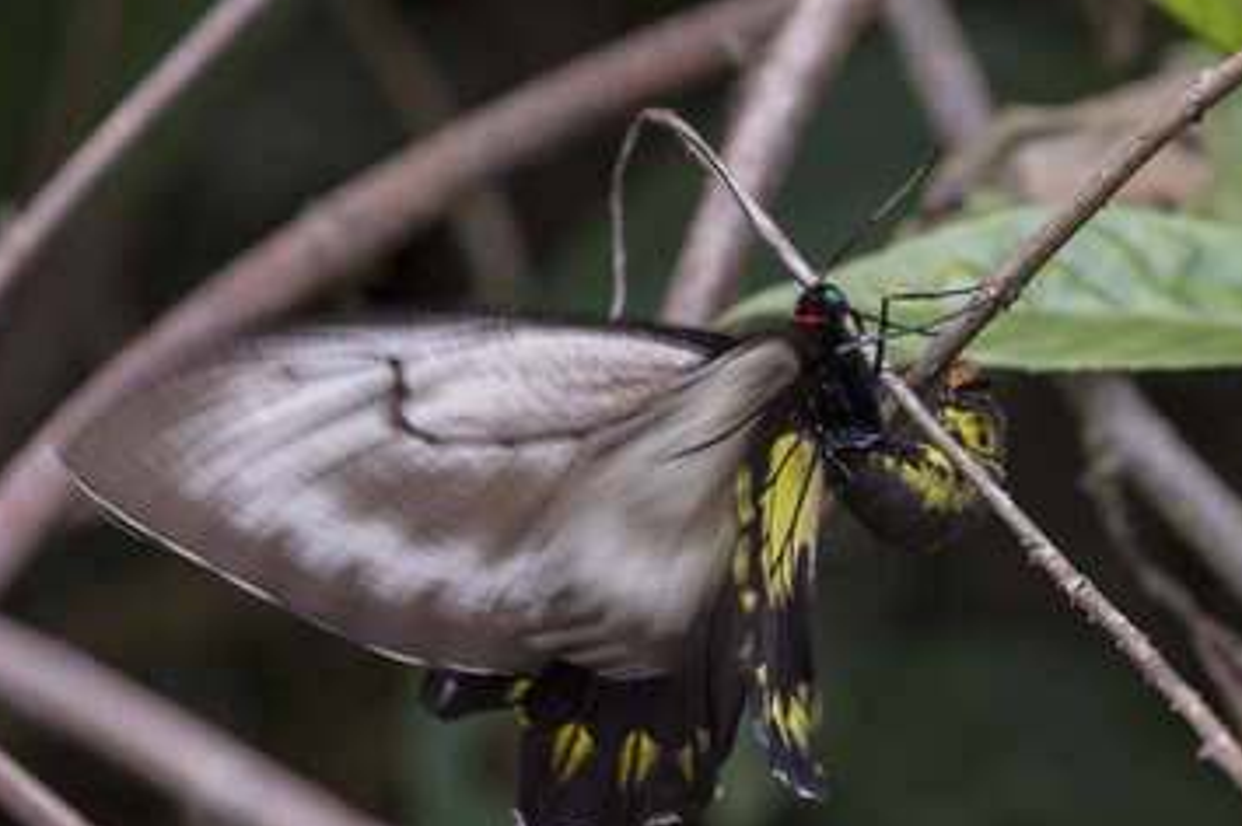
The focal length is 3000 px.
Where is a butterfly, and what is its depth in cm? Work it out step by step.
Location: (554, 523)
Edge pixels: (71, 467), (974, 523)
Size in pixels = √((974 - 71)² + (523 - 467)²) = 905 px
True size ≈ 9.4 cm
Depth = focal length · true size / size in pixels = 3000 · 9.4 / 905 = 31.2 cm
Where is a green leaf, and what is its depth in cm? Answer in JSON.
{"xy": [1131, 292], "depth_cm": 33.3}
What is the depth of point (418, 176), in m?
0.419
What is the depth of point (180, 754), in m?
0.230
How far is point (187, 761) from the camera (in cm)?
23.0
